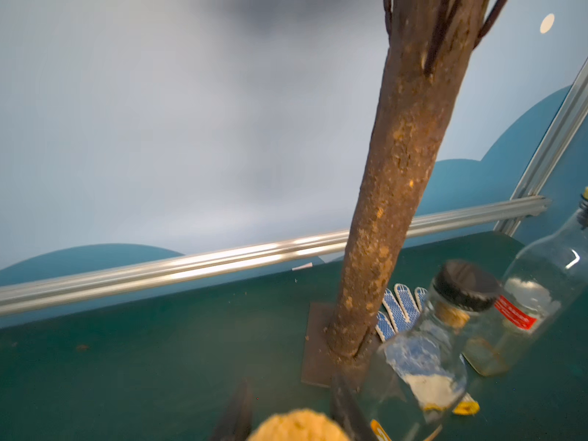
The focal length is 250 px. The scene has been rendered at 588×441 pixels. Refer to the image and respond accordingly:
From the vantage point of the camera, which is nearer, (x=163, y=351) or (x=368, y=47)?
(x=163, y=351)

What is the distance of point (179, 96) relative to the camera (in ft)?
1.128

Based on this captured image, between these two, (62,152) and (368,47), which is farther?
(368,47)

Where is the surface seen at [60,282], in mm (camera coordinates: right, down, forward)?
(-353, 87, 360)

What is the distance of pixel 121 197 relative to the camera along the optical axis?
1.241ft

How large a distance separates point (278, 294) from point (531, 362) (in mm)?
407

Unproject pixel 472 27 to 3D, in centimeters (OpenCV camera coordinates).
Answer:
(10.5, -10.5, 15.6)

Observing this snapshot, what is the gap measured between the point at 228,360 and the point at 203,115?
1.103 feet

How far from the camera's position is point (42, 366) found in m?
0.335

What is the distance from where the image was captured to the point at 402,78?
177 mm

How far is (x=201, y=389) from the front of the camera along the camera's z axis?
0.319 meters

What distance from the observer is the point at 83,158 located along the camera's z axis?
1.117 ft

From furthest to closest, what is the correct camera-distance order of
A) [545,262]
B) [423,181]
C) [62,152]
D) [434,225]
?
[434,225], [62,152], [545,262], [423,181]

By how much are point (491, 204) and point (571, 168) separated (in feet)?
0.539

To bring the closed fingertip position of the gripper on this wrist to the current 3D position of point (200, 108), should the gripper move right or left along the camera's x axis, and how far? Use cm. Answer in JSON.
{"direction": "left", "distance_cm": 13.1}

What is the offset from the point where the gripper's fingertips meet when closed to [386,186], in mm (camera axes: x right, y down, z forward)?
(79, -83, 119)

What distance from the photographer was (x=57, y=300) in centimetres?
35.2

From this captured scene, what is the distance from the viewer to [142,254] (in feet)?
1.411

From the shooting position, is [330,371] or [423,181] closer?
[423,181]

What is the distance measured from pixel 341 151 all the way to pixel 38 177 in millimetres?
454

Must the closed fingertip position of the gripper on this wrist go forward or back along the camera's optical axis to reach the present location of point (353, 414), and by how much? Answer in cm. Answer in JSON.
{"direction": "back", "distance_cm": 2.2}

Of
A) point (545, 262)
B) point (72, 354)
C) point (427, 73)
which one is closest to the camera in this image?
point (427, 73)

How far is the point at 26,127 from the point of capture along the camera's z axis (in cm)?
30.7

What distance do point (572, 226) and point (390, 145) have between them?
225 millimetres

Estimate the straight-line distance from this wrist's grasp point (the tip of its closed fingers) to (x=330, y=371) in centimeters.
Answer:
29.6

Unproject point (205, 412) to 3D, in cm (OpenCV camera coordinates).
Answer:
(-11.3, 22.9, 29.7)

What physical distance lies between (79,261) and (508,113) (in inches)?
32.69
